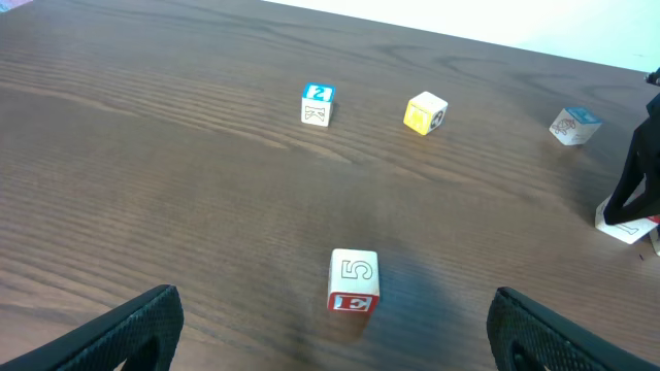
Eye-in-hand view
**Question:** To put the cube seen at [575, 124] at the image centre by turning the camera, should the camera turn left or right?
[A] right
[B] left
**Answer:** [A] right

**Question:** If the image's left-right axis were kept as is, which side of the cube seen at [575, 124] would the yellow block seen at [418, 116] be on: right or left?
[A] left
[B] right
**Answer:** [A] left

